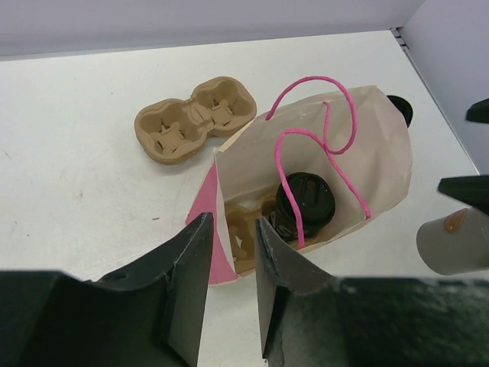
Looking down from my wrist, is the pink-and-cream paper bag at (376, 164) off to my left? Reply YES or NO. NO
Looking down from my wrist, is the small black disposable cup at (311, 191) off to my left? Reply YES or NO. NO
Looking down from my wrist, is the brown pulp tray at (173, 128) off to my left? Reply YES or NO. YES
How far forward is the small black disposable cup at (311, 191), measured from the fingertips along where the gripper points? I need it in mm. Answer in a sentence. Depth-wise, along the approach, the small black disposable cup at (311, 191) lies in front of the fingers by 188 mm.
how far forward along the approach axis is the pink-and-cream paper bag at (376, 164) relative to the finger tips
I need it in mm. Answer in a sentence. Looking down the gripper's axis, the fingertips are behind the pink-and-cream paper bag at (376, 164) by 162 mm.
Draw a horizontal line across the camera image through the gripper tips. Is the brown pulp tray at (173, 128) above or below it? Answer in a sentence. In the camera image, the brown pulp tray at (173, 128) is above the gripper tips.
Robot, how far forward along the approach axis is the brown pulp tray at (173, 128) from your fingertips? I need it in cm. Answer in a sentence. Depth-wise, along the approach, the brown pulp tray at (173, 128) lies in front of the fingers by 33.7 cm.
